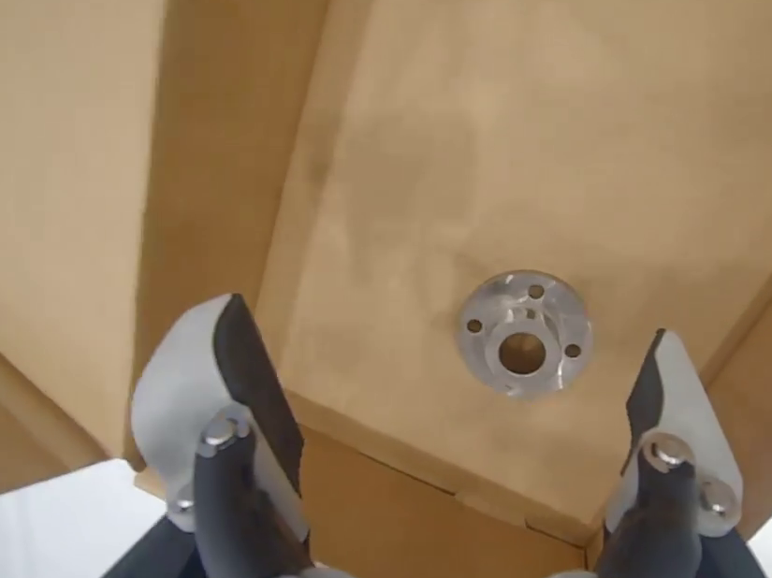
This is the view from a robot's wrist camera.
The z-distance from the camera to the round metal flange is 19.6 cm.
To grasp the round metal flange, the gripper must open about 5.5 cm.
